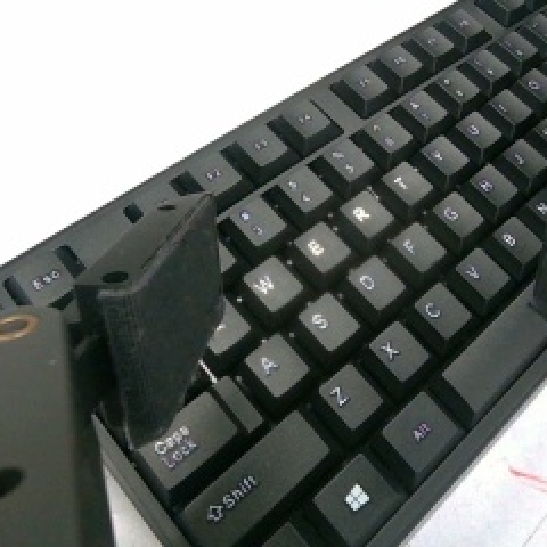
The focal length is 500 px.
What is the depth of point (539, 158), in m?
0.18
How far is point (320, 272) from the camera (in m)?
0.15
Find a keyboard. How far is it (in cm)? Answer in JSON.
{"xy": [384, 352], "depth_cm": 13.8}
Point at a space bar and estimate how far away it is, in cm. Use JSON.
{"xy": [482, 372], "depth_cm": 14.1}
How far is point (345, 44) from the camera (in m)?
0.22
